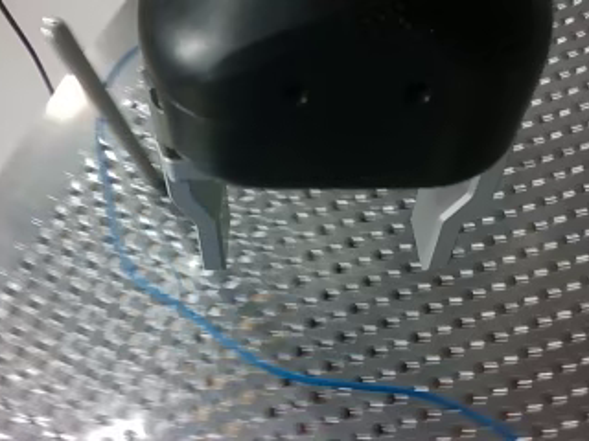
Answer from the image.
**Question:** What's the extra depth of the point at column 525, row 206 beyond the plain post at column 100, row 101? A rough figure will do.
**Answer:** 7cm

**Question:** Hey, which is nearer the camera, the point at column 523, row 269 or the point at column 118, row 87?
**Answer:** the point at column 523, row 269

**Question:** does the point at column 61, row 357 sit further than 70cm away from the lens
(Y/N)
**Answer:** N

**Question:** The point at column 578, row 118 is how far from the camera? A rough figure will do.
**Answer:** 39cm

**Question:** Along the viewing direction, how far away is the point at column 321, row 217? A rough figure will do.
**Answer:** 38cm

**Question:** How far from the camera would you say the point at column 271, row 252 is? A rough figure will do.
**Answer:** 37cm

